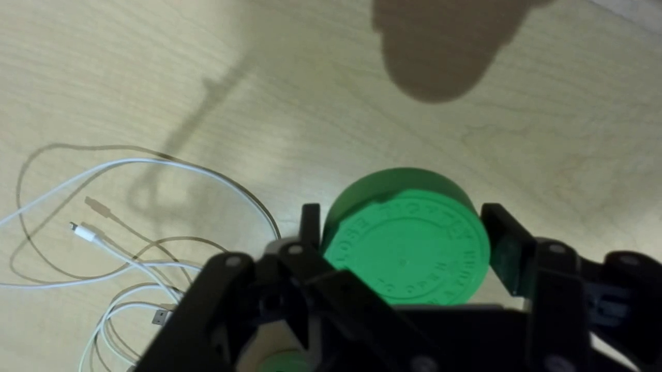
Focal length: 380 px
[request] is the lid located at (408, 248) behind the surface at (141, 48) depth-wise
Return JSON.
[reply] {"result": false}
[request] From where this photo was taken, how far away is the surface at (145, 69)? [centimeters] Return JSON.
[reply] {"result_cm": 27.3}
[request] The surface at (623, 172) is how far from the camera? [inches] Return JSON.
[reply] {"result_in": 10.3}
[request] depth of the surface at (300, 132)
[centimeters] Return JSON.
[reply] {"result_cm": 27.8}
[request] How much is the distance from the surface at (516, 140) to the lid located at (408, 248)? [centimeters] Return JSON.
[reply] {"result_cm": 15.6}
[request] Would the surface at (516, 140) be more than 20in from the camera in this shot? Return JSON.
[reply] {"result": false}
